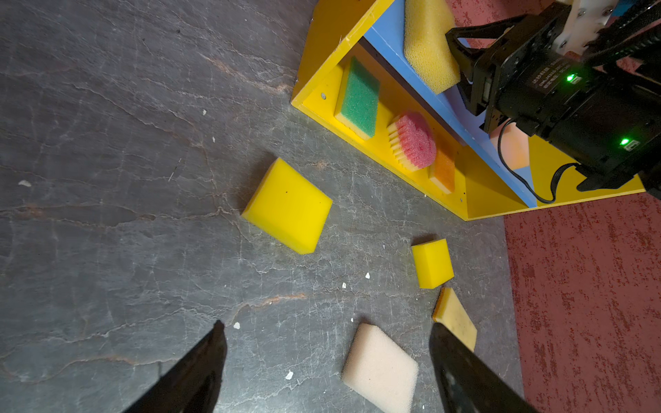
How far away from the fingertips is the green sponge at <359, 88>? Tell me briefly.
About 0.366 metres straight-line.
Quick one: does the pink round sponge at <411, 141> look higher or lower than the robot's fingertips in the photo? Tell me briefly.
The pink round sponge at <411, 141> is higher in the photo.
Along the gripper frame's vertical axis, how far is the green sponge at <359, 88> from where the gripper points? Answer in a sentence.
Move 0.077 metres up.
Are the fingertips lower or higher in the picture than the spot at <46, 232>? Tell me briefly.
The fingertips are lower in the picture.
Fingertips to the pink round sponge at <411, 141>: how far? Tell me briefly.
Something like 0.384 metres.
